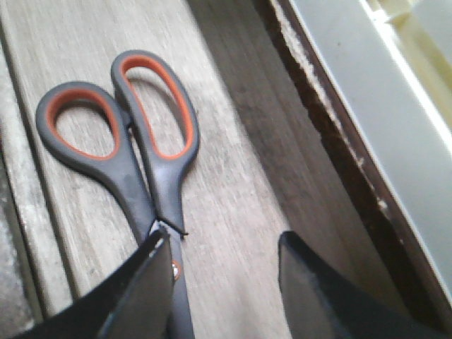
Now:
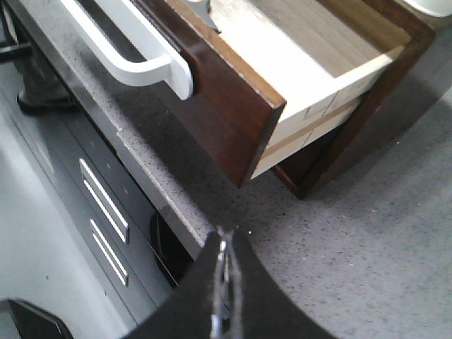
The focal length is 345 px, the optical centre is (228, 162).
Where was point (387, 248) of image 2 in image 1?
out of view
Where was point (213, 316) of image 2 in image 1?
on the gripper
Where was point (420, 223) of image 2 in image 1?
out of view
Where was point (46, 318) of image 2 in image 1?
out of view
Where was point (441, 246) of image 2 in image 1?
out of view
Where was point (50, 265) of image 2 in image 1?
out of view
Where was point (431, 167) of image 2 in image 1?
out of view
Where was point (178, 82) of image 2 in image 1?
out of view
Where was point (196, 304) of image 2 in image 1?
on the gripper
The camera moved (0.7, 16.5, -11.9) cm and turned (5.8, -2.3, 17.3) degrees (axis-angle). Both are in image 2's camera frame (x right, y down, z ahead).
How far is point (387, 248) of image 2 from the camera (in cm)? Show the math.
In image 1: out of view, so can't triangulate
Estimated depth ≈ 35.9 cm
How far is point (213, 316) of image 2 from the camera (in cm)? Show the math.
In image 1: it moves with the camera, so can't triangulate
Estimated depth ≈ 6.8 cm
